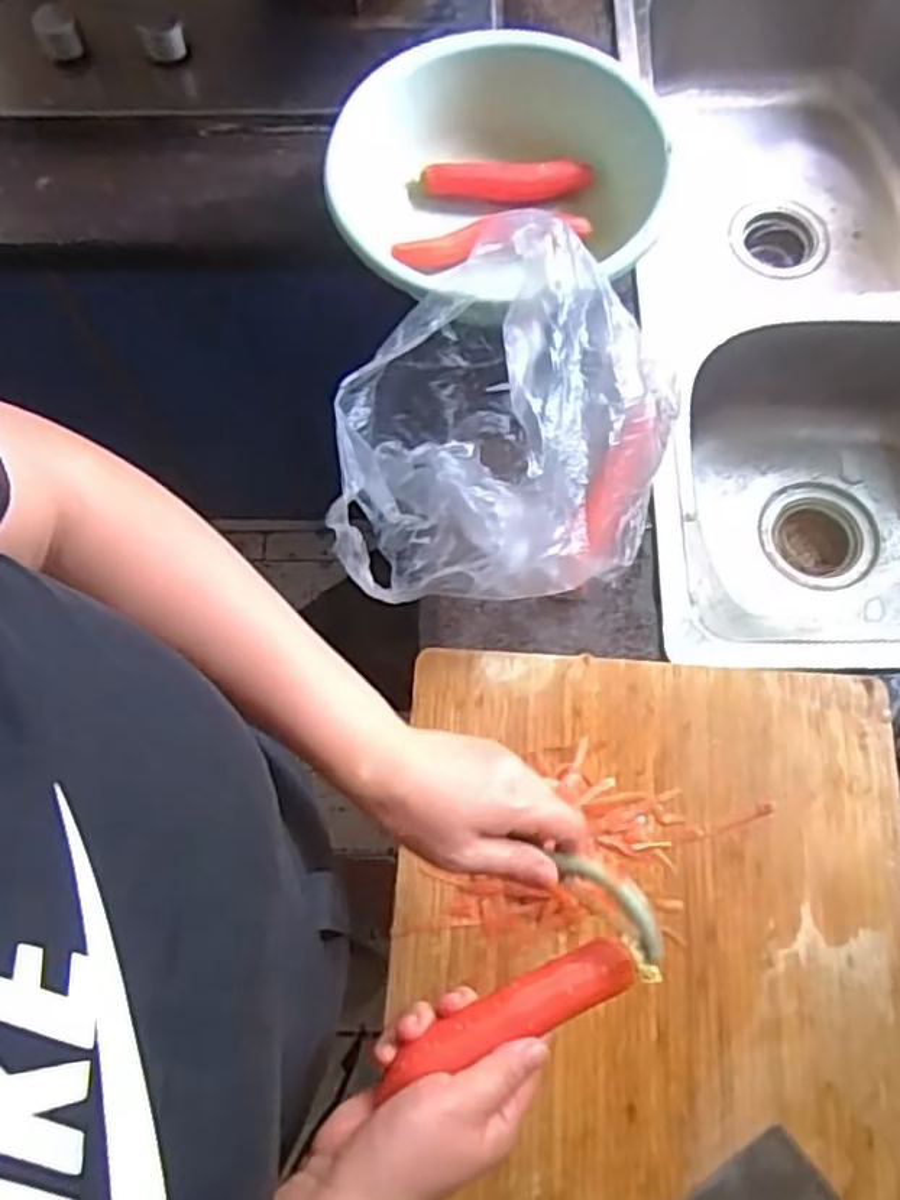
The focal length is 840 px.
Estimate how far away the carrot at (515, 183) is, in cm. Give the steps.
Opposite edges: (415, 184), (591, 182)
Physical span ≈ 15.4 cm
Apparent span = √((591 − 415)² + (184 − 182)²) = 176 px
Depth = focal length × physical span ÷ apparent span = 840 × 15.4 ÷ 176 = 73.5 cm
